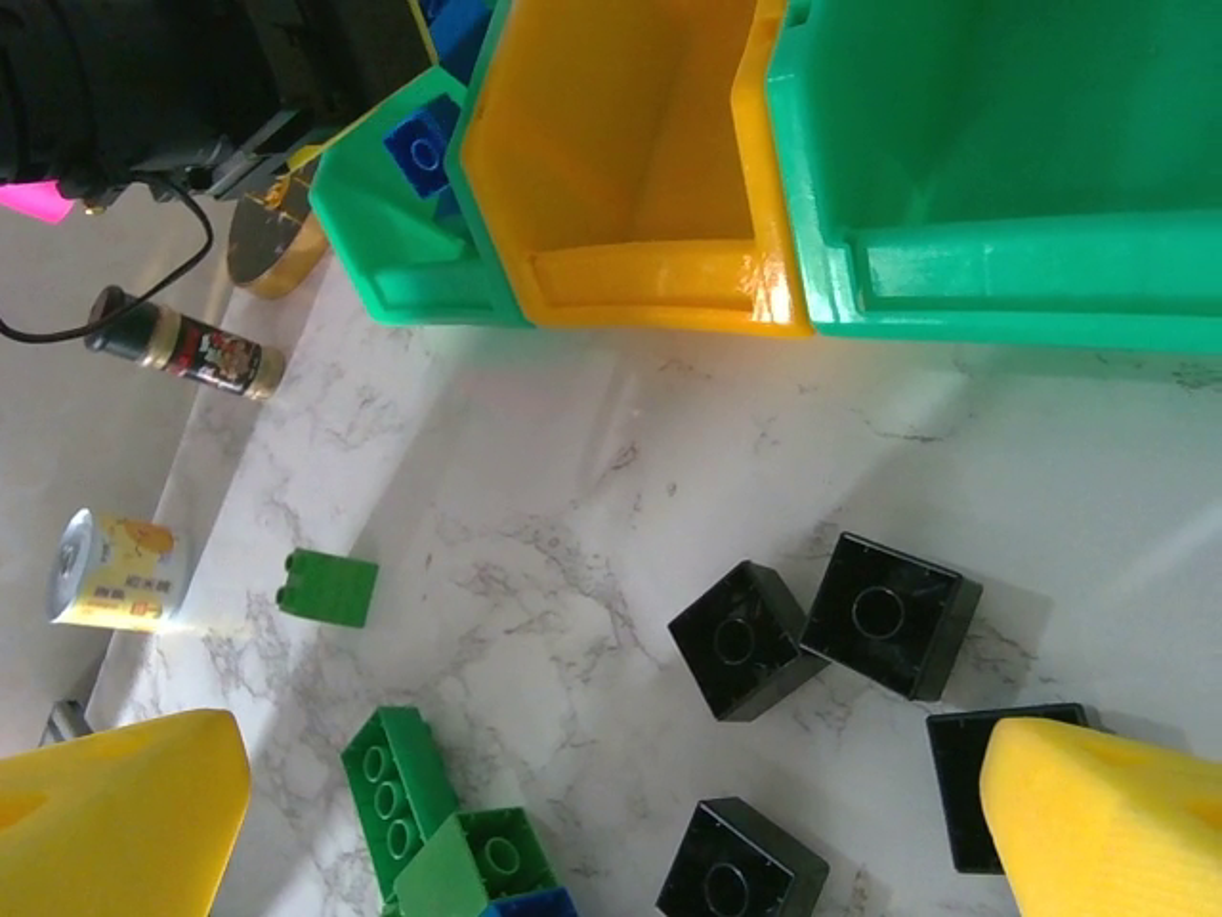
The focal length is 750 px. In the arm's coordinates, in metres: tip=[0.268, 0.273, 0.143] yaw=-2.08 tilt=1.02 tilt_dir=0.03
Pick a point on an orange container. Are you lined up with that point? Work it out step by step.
Orange container: pixel (631, 155)
Going straight down, the gripper lands at: (919, 764)
Gap right in the image ≈ -0.082 m
Gap up in the image ≈ 0.228 m
Image right, in the arm's axes = (cos(yaw), sin(yaw)) = (cos(-2.08), sin(-2.08)) = (-0.487, -0.873)
Image up, in the arm's axes = (-sin(yaw), cos(yaw)) = (0.873, -0.487)
Move = gap right × image right + gap up × image up = -0.082 × (-0.487, -0.873) + 0.228 × (0.873, -0.487) = (0.239, -0.039) m
Target = tip + move = (0.268, 0.273) + (0.239, -0.039) = (0.507, 0.234) m
Length of the move = √(0.239² + (-0.039)²) = 0.242 m
Lined up (within 0.02 m)? 0.242 ≥ 0.02, so no
